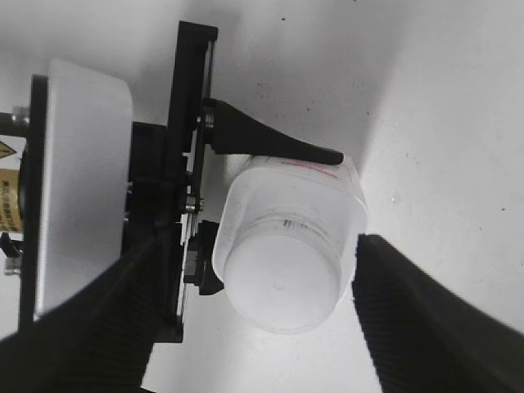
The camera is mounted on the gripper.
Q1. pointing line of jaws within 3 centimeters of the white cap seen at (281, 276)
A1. Yes.

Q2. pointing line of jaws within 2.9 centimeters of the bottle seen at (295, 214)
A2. Yes.

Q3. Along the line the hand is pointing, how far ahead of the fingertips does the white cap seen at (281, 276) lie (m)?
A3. 0.006 meters.

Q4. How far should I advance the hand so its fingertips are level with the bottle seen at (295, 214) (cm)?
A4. 2.3 centimeters.

